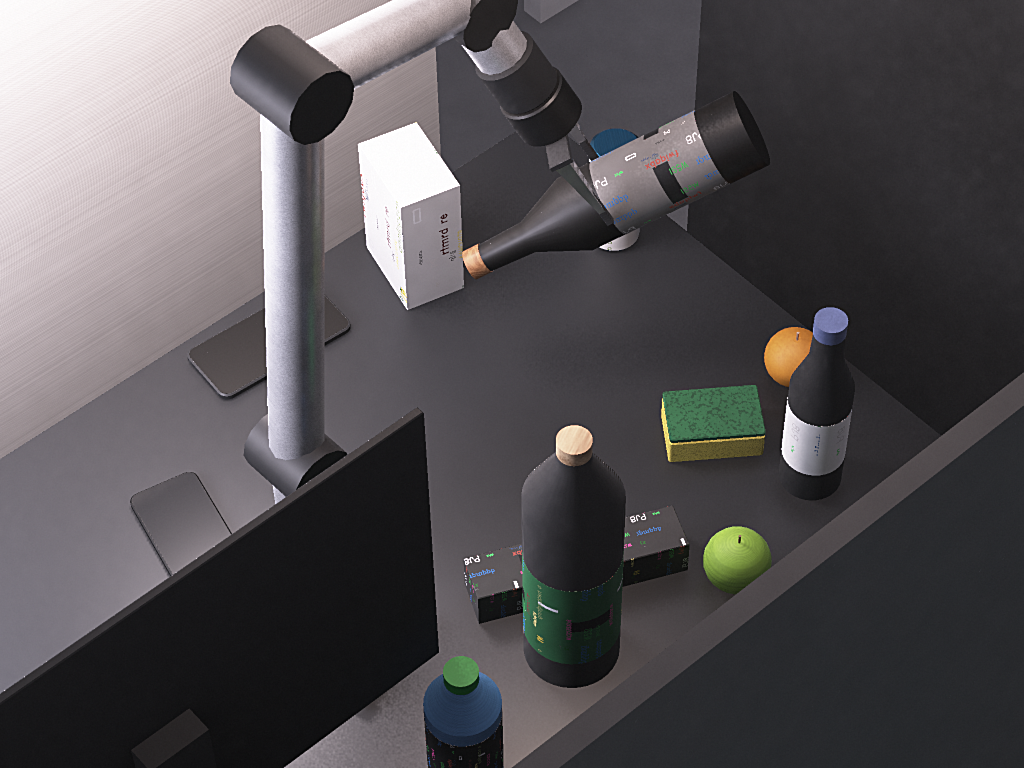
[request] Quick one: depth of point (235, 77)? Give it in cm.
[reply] 189
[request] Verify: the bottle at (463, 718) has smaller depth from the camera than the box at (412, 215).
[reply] Yes.
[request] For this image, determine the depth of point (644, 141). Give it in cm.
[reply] 231
